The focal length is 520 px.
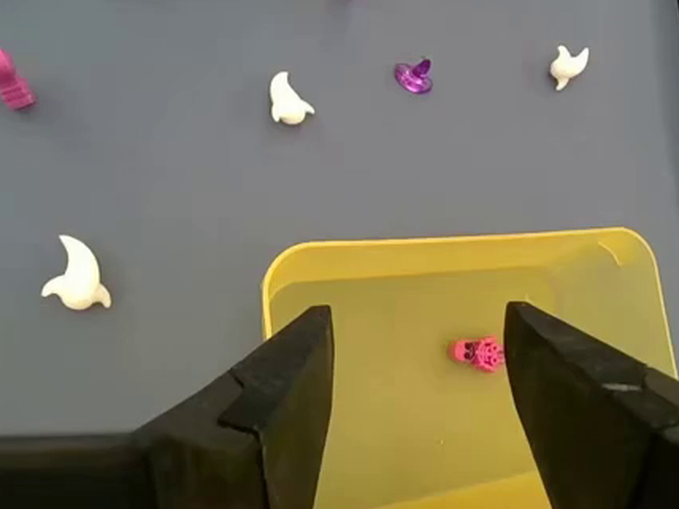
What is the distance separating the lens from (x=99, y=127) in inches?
9.72

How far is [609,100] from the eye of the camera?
13.13 inches

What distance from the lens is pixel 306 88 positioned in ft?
0.913

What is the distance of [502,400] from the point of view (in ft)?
0.897

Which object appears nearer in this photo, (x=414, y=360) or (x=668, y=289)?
(x=414, y=360)

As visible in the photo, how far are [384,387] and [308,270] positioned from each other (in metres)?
0.075

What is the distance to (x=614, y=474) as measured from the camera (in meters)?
0.066

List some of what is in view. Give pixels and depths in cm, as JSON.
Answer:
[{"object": "yellow tray", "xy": [386, 287], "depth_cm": 26.8}]

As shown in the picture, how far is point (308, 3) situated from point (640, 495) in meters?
0.288

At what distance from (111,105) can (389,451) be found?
0.214 metres

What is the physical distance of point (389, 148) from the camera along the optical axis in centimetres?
28.5

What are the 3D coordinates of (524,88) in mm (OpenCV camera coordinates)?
(116, -105, 317)

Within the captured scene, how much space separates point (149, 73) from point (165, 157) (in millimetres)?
44

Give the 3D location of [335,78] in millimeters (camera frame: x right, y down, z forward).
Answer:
(-2, -97, 283)

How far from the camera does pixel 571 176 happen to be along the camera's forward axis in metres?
0.314

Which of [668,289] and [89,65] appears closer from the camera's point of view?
[89,65]

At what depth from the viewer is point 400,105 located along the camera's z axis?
0.956 ft

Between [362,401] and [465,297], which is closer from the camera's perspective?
[362,401]
